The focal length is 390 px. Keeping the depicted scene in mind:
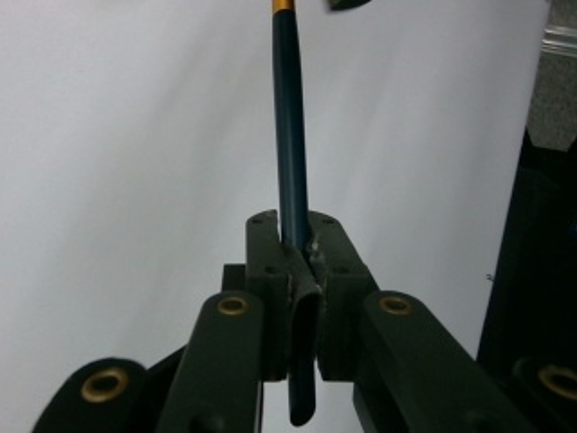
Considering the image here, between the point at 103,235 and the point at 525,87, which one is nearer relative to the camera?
the point at 103,235

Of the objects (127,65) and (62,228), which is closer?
(62,228)

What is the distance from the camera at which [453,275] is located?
20.5 centimetres

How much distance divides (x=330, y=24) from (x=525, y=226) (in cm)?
19.0

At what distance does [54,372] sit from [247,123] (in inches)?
6.96

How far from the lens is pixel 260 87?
258 mm

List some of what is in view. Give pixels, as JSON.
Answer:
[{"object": "dark-handled brush", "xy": [291, 143]}]

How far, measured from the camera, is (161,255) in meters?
0.214

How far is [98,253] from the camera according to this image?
0.216 meters

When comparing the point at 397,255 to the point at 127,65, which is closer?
the point at 397,255

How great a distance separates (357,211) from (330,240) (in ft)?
0.423

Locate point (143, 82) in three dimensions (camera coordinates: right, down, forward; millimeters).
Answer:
(-101, -94, 265)

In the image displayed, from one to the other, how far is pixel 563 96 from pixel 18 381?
3.434ft

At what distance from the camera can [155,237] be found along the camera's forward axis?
0.218 meters

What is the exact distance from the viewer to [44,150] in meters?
0.246

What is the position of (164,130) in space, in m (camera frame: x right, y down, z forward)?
(-0.080, -0.055, 0.248)

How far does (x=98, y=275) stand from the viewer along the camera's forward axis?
0.691 ft

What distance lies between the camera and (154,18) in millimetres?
289
